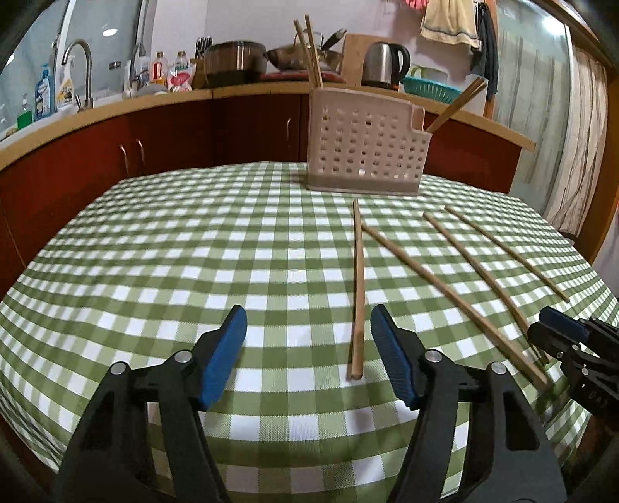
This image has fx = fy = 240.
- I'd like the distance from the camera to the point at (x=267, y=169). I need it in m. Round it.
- 0.41 m
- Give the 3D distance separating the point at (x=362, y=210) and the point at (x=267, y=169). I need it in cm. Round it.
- 21 cm
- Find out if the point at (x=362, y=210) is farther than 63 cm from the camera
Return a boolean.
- false
